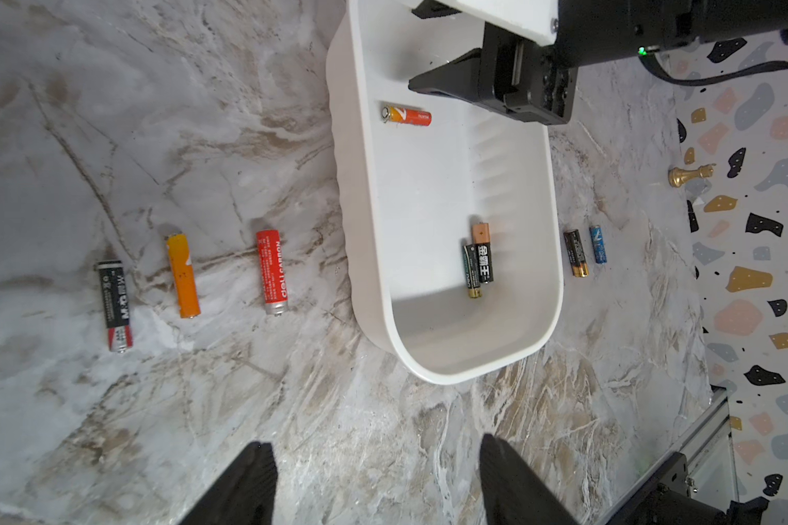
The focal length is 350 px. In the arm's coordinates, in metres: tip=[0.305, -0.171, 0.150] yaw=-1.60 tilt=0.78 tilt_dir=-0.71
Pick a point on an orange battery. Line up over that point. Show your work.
Orange battery: at (179, 255)
Spot straight below the gripper: (258, 371)
Error right in the image ≈ -0.046 m
Error up in the image ≈ 0.063 m
Image right, in the arm's axes = (cos(yaw), sin(yaw)) = (cos(-1.60), sin(-1.60)) = (-0.029, -1.000)
Image up, in the arm's axes = (-sin(yaw), cos(yaw)) = (1.000, -0.029)
Move = error right × image right + error up × image up = -0.046 × (-0.029, -1.000) + 0.063 × (1.000, -0.029) = (0.064, 0.044) m
Goal = tip + move = (0.305, -0.171) + (0.064, 0.044) = (0.369, -0.127) m
Length of the move = √(0.064² + 0.044²) = 0.078 m
Lined up to begin with (within 0.02 m)? 0.078 ≥ 0.02, so no
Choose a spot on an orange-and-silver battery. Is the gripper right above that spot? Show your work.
Orange-and-silver battery: at (392, 113)
Spot straight below the gripper: (258, 371)
Error right in the image ≈ 0.089 m
Error up in the image ≈ 0.173 m
Image right, in the arm's axes = (cos(yaw), sin(yaw)) = (cos(-1.60), sin(-1.60)) = (-0.029, -1.000)
Image up, in the arm's axes = (-sin(yaw), cos(yaw)) = (1.000, -0.029)
Move = error right × image right + error up × image up = 0.089 × (-0.029, -1.000) + 0.173 × (1.000, -0.029) = (0.170, -0.094) m
Goal = tip + move = (0.305, -0.171) + (0.170, -0.094) = (0.475, -0.265) m
Length of the move = √(0.170² + (-0.094)²) = 0.194 m
Lined up (within 0.02 m)? 0.194 ≥ 0.02, so no
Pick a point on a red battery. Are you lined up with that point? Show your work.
Red battery: at (269, 240)
Spot straight below the gripper: (258, 371)
Error right in the image ≈ 0.000 m
Error up in the image ≈ 0.074 m
Image right, in the arm's axes = (cos(yaw), sin(yaw)) = (cos(-1.60), sin(-1.60)) = (-0.029, -1.000)
Image up, in the arm's axes = (-sin(yaw), cos(yaw)) = (1.000, -0.029)
Move = error right × image right + error up × image up = 0.000 × (-0.029, -1.000) + 0.074 × (1.000, -0.029) = (0.074, -0.002) m
Goal = tip + move = (0.305, -0.171) + (0.074, -0.002) = (0.379, -0.173) m
Length of the move = √(0.074² + (-0.002)²) = 0.074 m
Lined up (within 0.02 m)? 0.074 ≥ 0.02, so no
